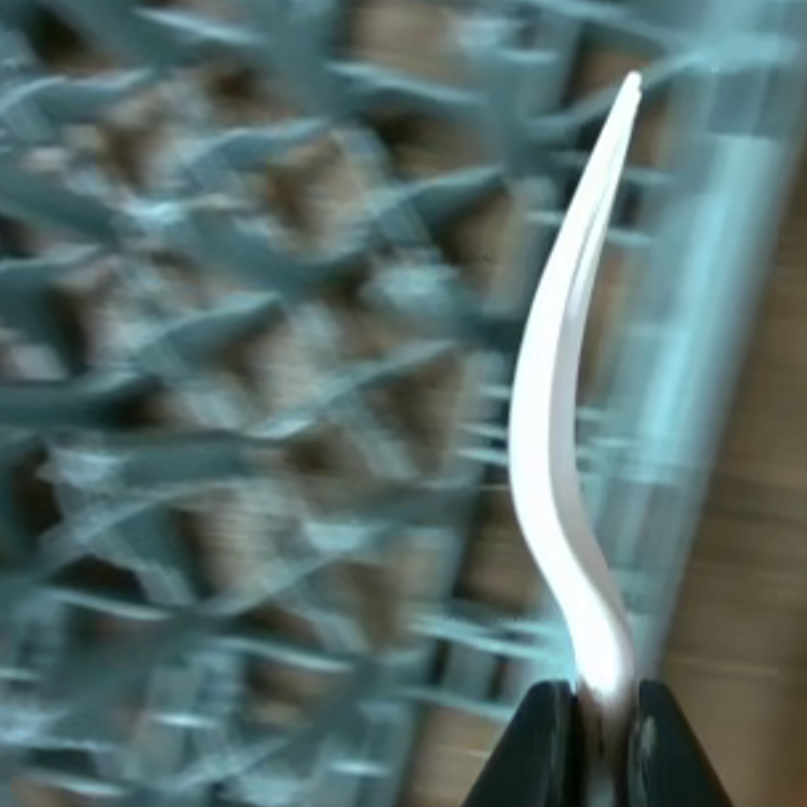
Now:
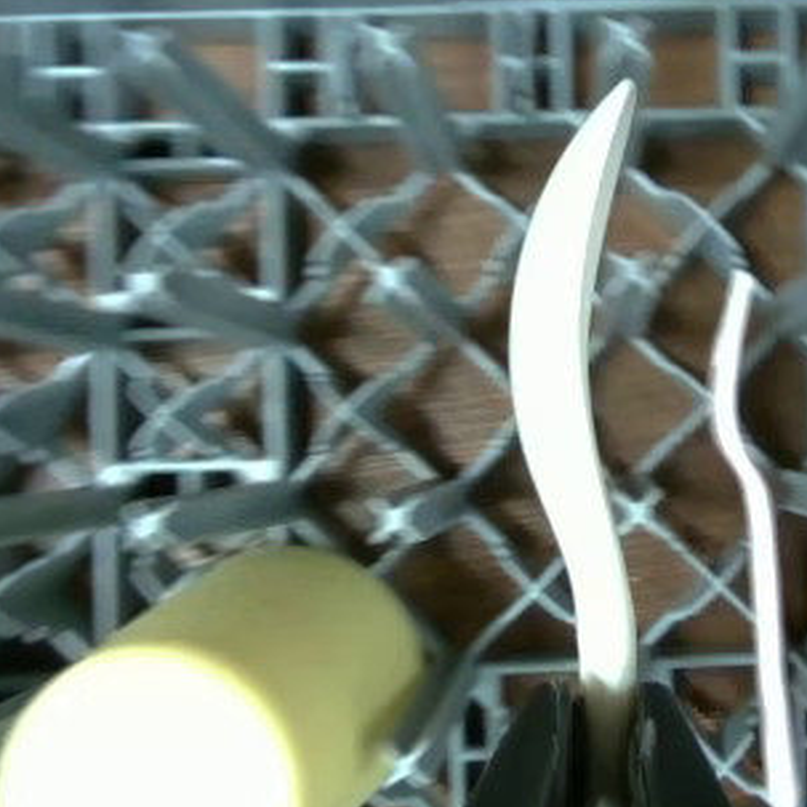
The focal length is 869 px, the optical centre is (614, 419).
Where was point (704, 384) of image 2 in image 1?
[368, 371]
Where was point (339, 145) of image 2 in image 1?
[70, 15]
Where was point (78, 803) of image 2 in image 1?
out of view
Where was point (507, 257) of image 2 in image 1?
[194, 179]
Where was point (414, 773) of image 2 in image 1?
out of view
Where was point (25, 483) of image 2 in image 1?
out of view
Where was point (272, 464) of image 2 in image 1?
out of view
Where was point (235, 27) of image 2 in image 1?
out of view
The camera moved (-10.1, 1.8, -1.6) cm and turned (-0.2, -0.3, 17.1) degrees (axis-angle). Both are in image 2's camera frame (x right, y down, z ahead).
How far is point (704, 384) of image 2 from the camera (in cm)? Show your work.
Same point in image 1: (368, 371)
Lens distortion: small
With the camera's turn undone = (368, 371) rotated by (0.2, 0.3, -17.1) degrees = (369, 442)
Shift in x = 369 − 704 = -335 px
Pixels from centre = 369 − 614 = -245 px
Depth = (focal length × move right − pixels from centre × move ahead) / shift = (869 × (-10.1) − (-245) × (-1.6)) / (-335) = (-8776.9 − 392) / (-335) = -9168.9 / (-335) = 27.4 cm
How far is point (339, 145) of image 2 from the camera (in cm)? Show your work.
Same point in image 1: (70, 15)
Lens distortion: too large to triangulate
Estimated depth ≈ 27.0 cm
